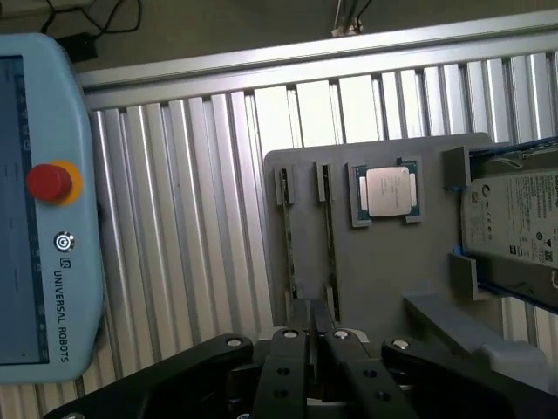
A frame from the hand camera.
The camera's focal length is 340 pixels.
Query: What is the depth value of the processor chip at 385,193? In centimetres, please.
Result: The estimated depth of the processor chip at 385,193 from the camera is 29.9 cm.
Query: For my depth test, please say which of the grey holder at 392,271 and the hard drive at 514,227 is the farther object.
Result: Of the pair the grey holder at 392,271 and the hard drive at 514,227, the one farther out is the grey holder.
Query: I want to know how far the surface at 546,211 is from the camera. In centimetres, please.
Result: The estimated depth of the surface at 546,211 from the camera is 20.9 cm.
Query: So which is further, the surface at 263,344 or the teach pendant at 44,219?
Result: Between the surface at 263,344 and the teach pendant at 44,219, the object deeper in the scene is the teach pendant at 44,219.
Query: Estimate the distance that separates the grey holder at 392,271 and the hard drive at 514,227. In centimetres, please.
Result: Measured point to point, the grey holder at 392,271 and the hard drive at 514,227 are 10.7 cm apart.
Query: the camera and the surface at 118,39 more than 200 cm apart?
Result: No
